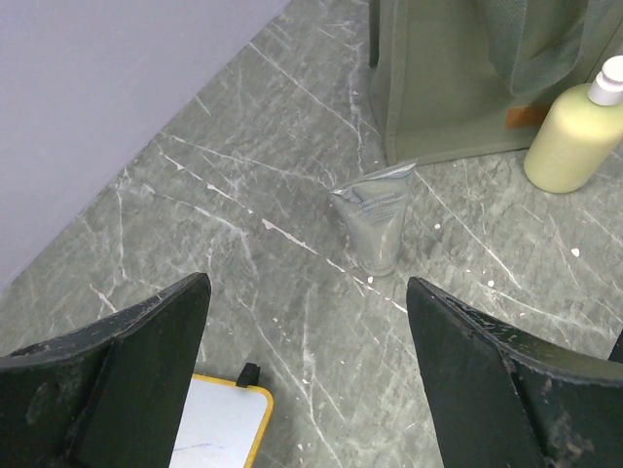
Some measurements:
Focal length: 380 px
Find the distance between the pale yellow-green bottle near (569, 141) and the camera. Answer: 400 mm.
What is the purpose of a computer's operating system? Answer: An operating system manages a computer's hardware and provides services for running software.
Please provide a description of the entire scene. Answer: Two dark gripper fingers extend over a grey, marble-patterned surface with pale veins, on which a clear plastic item stands near the centre. A grey-green bag and a pale yellow bottle with a white cap are at the upper right. A white board with a yellow edge and a black clip-like piece is partly visible at the lower left, and a plain pale lavender-grey area fills the upper left corner.
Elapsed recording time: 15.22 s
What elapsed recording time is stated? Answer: 15.22 seconds
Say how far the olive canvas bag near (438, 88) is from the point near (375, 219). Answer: 179 mm.
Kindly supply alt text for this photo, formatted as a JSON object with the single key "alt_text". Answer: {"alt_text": "Dark gripper fingers over a grey marble-patterned surface with a clear plastic item, a grey-green bag, a pale yellow bottle and a yellow-edged white board"}
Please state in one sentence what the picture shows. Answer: The picture shows a gripper's dark fingers above a grey marble-patterned surface holding a clear plastic item, a grey-green bag, a pale yellow bottle and part of a yellow-edged white board.
